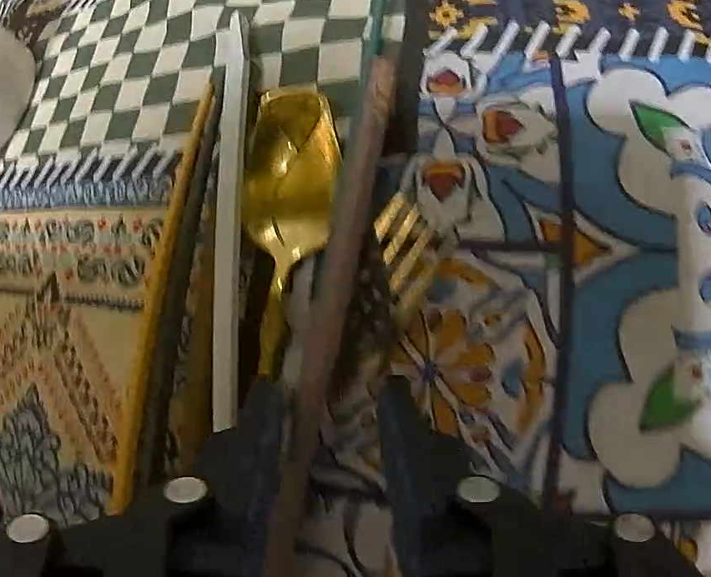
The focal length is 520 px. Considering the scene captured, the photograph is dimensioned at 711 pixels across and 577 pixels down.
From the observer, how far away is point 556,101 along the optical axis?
0.132m

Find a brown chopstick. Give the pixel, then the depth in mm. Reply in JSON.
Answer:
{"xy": [337, 258], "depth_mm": 130}

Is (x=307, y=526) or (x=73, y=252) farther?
(x=73, y=252)

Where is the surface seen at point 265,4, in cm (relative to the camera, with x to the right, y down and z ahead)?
(-3.3, -10.9, 17.4)

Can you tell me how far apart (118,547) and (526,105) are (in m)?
0.142

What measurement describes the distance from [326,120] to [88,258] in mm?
101

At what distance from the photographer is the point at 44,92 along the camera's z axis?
0.672 ft

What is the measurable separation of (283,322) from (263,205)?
0.109ft

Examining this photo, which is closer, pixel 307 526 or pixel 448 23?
pixel 307 526

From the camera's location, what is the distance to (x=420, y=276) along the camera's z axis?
0.133m

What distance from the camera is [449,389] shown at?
0.411 ft

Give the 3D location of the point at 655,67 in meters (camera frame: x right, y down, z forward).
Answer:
(0.093, -0.066, 0.127)

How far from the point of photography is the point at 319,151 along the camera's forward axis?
13.9 centimetres

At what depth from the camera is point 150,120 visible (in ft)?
0.577

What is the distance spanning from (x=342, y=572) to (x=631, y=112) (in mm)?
149

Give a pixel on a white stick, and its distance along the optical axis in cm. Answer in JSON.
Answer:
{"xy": [230, 214], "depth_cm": 14.1}

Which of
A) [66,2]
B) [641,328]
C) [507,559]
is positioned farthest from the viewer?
[66,2]

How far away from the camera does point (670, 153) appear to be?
12.0cm

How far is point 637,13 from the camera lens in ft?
0.434

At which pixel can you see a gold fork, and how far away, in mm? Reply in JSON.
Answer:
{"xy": [409, 233], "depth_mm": 136}

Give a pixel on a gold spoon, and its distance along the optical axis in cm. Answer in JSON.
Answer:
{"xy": [291, 165], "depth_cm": 14.0}
